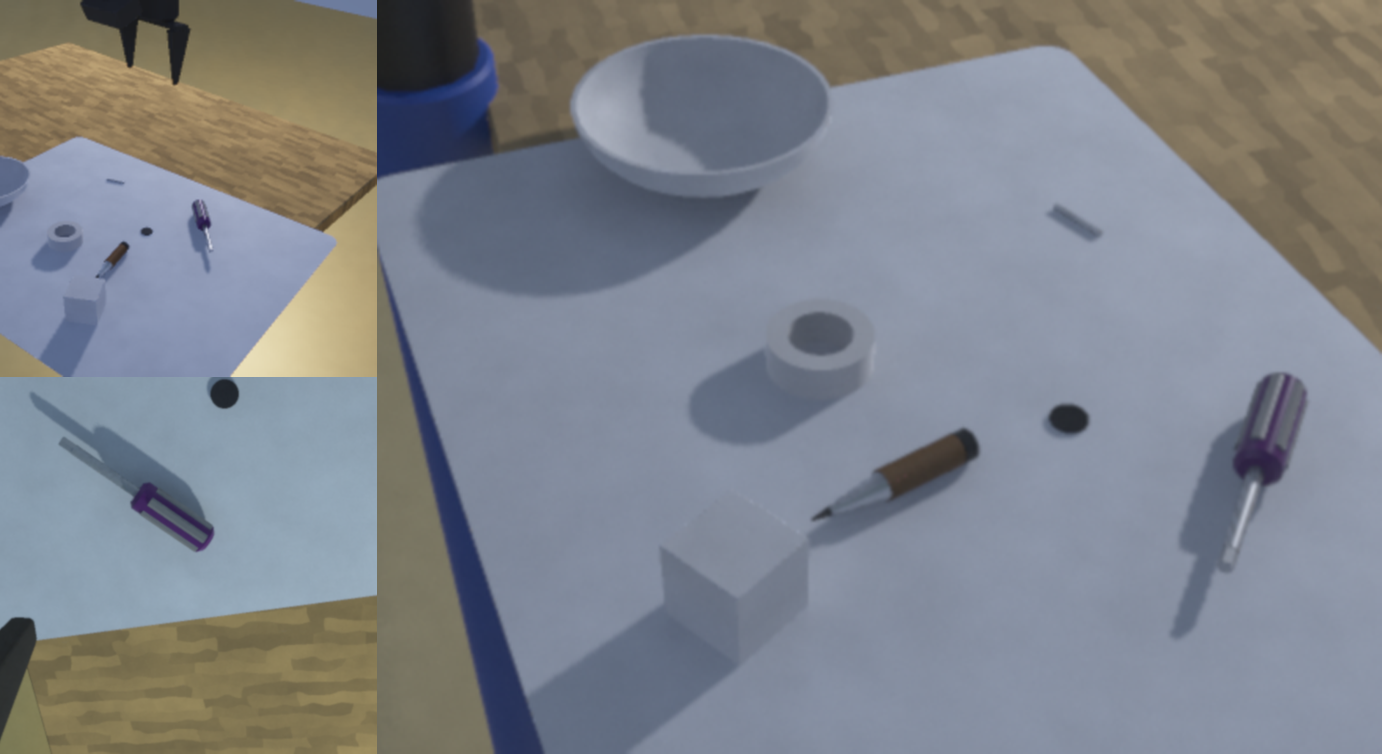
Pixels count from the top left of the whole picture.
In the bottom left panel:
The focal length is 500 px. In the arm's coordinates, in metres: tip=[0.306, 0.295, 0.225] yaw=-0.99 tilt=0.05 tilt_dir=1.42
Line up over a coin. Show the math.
Coin: pixel (225, 394)
Where the gripper would land: (229, 411)
Offset right in the image ≈ -0.004 m
Offset up in the image ≈ 0.012 m
Image right, in the arm's axes = (cos(yaw), sin(yaw)) = (cos(-0.99), sin(-0.99)) = (0.549, -0.836)
Image up, in the arm's axes = (-sin(yaw), cos(yaw)) = (0.836, 0.549)
Move = offset right * image right + offset up * image up = -0.004 * (0.549, -0.836) + 0.012 * (0.836, 0.549) = (0.008, 0.010) m
Goal = tip + move = (0.306, 0.295) + (0.008, 0.010) = (0.314, 0.305) m
Length of the move = sqrt(0.008^2 + 0.010^2) = 0.013 m
Lined up before moving (within 0.02 m)? 0.013 < 0.02, so yes
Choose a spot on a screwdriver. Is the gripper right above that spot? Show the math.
Screwdriver: pixel (153, 504)
Where the gripper would land: (229, 411)
Offset right in the image ≈ -0.050 m
Offset up in the image ≈ -0.059 m
Image right, in the arm's axes = (cos(yaw), sin(yaw)) = (cos(-0.99), sin(-0.99)) = (0.549, -0.836)
Image up, in the arm's axes = (-sin(yaw), cos(yaw)) = (0.836, 0.549)
Move = offset right * image right + offset up * image up = -0.050 * (0.549, -0.836) + (-0.059) * (0.836, 0.549) = (-0.077, 0.009) m
Goal = tip + move = (0.306, 0.295) + (-0.077, 0.009) = (0.229, 0.304) m
Length of the move = sqrt((-0.077)^2 + 0.009^2) = 0.078 m
Lined up (within 0.02 m)? 0.078 >= 0.02, so no
